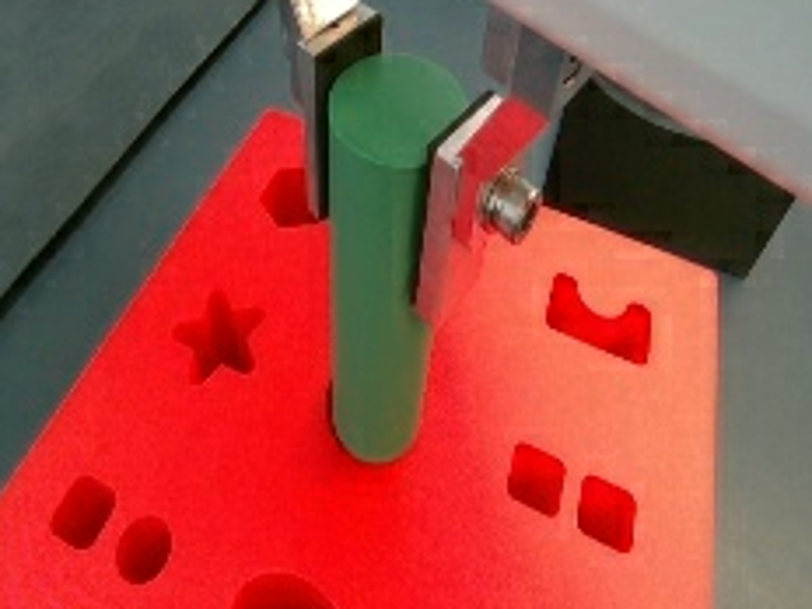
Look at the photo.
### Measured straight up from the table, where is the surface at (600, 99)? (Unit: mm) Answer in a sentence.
The surface at (600, 99) is 58 mm above the table.

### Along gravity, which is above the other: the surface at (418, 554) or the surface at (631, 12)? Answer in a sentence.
The one that's higher is the surface at (631, 12).

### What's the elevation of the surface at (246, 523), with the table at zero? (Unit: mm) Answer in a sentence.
Measured up from the table, the surface at (246, 523) is at 50 mm.

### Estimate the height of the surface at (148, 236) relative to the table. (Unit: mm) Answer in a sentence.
The surface at (148, 236) is 0 mm above the table.

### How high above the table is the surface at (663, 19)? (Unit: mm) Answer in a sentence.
Relative to the table, the height of the surface at (663, 19) is 190 mm.

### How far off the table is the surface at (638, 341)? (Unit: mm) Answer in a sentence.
The surface at (638, 341) is 40 mm above the table.

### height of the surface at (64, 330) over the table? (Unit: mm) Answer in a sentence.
Measured up from the table, the surface at (64, 330) is at 0 mm.

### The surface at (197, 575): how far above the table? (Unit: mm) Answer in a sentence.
The surface at (197, 575) is 50 mm above the table.

